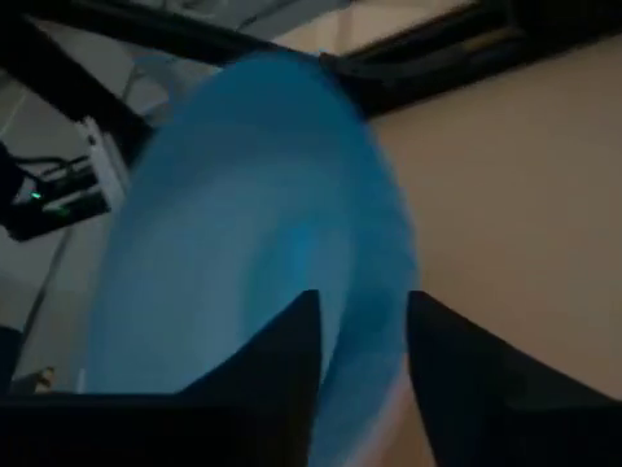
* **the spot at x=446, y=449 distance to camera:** 7.7 cm.
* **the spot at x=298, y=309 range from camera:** 9.1 cm.
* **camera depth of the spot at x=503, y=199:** 27.4 cm.
